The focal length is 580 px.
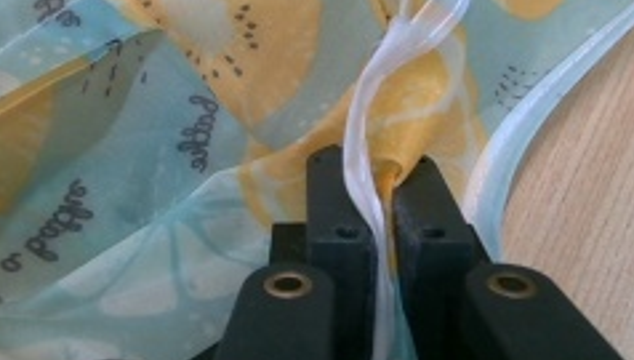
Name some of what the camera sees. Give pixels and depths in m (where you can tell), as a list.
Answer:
- bag [73, 68]
- translucent white ribbon handle [408, 41]: 0.097 m

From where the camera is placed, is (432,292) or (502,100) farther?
(502,100)

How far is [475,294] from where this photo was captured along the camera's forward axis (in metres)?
0.069

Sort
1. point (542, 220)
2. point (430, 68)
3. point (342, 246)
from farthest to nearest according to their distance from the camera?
point (542, 220) > point (430, 68) > point (342, 246)

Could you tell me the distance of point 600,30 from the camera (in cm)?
11.4

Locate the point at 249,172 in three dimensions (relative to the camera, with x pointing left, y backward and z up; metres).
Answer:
(0.012, -0.099, 0.001)

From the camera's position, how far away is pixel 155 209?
9.7 cm

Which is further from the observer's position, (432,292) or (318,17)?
(318,17)

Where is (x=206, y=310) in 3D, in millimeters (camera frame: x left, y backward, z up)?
(18, -95, -21)

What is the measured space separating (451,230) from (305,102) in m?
0.038

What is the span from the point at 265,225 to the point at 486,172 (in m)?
0.039

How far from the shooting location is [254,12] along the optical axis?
10.2cm

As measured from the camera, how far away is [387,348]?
8.4 centimetres

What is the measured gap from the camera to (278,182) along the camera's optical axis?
99mm

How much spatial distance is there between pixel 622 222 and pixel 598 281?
0.047ft

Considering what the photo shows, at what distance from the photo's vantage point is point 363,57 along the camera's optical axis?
10.4 centimetres

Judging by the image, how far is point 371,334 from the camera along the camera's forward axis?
0.084 meters
